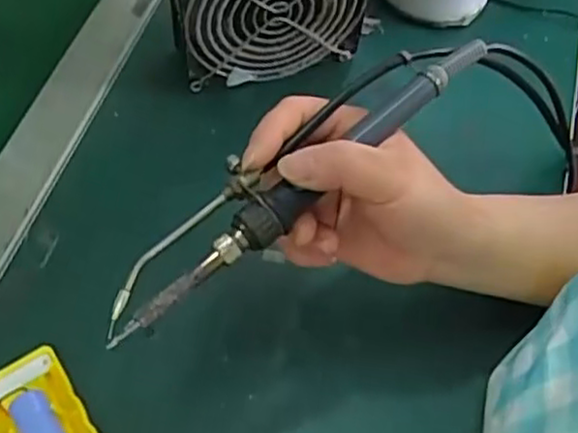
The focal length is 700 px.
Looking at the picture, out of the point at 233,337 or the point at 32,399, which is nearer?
the point at 32,399

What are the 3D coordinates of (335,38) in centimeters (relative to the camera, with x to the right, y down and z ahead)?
(3.1, -11.9, 46.8)

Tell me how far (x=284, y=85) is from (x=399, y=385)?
0.221m

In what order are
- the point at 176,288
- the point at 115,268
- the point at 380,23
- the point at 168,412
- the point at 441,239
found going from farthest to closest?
the point at 380,23 → the point at 115,268 → the point at 168,412 → the point at 441,239 → the point at 176,288

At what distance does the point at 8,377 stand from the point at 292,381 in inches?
5.72

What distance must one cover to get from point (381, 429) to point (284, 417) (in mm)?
51

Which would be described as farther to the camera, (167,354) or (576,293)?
(167,354)

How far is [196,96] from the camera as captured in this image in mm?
471

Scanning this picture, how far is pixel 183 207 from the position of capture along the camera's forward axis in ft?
1.426

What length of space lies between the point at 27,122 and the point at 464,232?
11.02 inches

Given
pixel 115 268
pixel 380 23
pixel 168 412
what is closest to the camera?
pixel 168 412

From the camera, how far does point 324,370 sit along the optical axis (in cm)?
38.1

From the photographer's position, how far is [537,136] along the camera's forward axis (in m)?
0.470

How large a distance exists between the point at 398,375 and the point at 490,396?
0.053 meters

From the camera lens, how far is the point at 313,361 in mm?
384

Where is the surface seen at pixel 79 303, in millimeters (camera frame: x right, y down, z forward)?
(-118, 49, 396)

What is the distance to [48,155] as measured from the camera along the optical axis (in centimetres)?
43.3

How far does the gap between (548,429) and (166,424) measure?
7.31 inches

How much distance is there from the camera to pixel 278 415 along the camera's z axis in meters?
0.368

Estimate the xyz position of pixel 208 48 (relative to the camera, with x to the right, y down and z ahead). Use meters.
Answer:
(-0.051, -0.105, 0.438)

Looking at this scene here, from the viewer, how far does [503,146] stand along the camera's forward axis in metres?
0.479

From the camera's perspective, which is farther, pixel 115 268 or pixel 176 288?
pixel 115 268

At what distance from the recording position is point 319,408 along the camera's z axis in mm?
371
